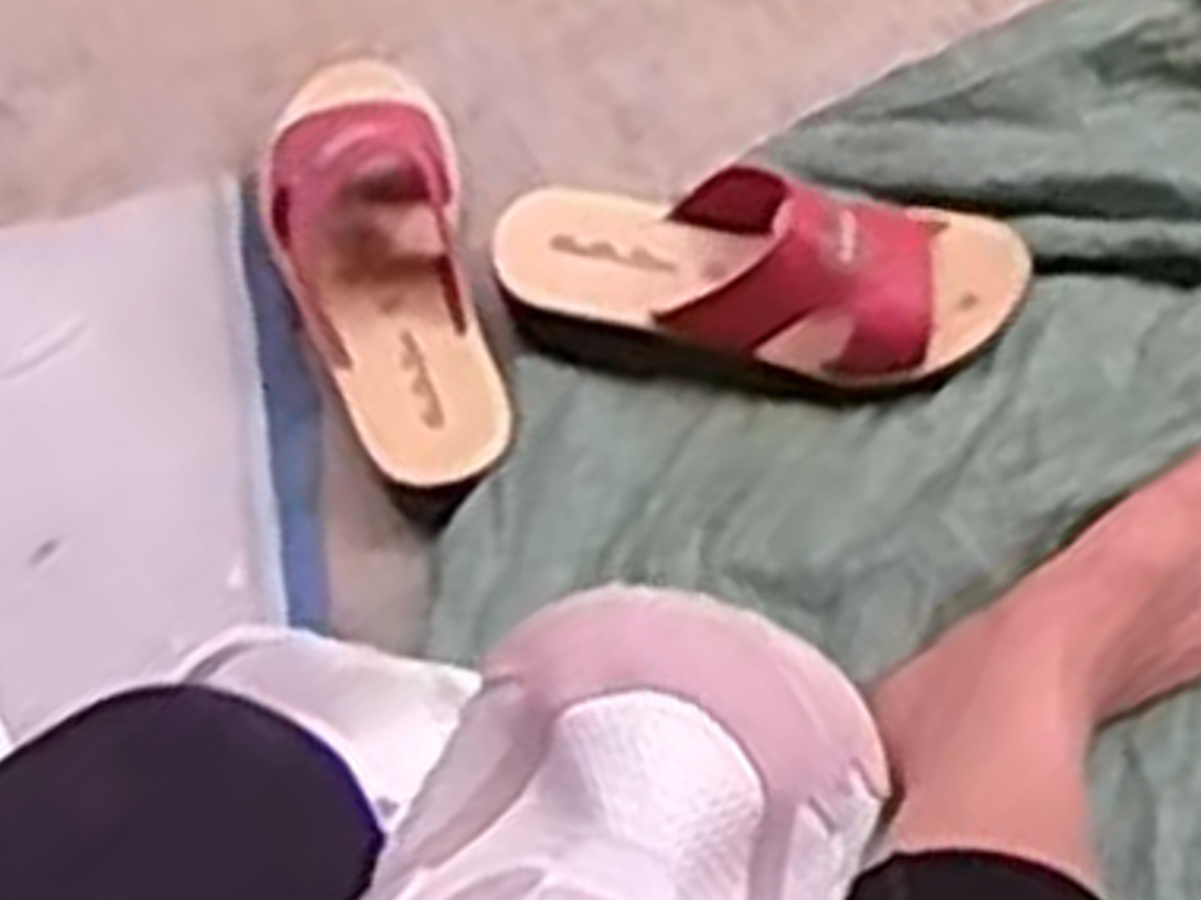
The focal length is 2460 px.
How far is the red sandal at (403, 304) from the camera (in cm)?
106.1
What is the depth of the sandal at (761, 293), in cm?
107.2
